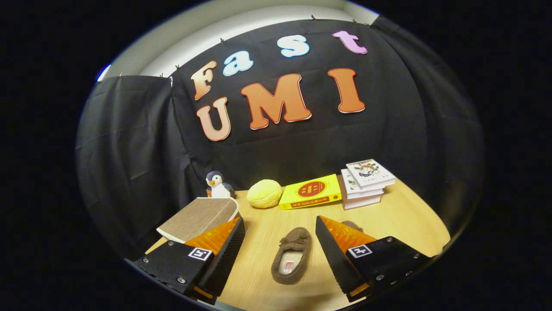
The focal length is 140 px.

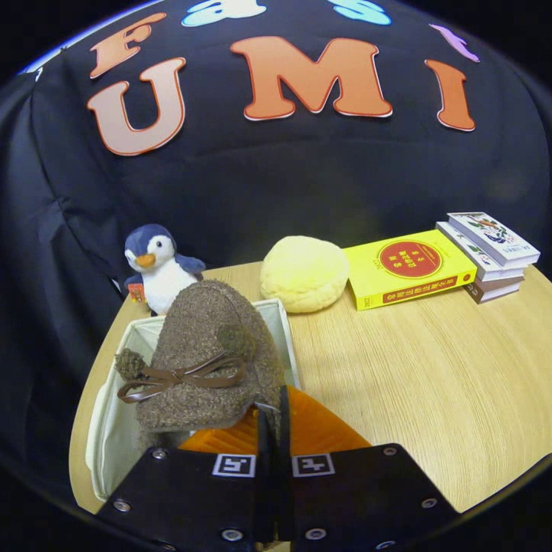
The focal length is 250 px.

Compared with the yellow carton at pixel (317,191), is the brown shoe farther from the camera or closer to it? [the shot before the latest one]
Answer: closer
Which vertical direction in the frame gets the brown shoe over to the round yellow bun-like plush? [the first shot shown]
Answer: up
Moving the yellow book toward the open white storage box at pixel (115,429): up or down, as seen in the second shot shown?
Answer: down
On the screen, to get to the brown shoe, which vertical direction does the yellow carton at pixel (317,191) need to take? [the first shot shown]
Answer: down
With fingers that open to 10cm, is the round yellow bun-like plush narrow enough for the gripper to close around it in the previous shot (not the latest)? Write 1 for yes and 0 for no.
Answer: 0
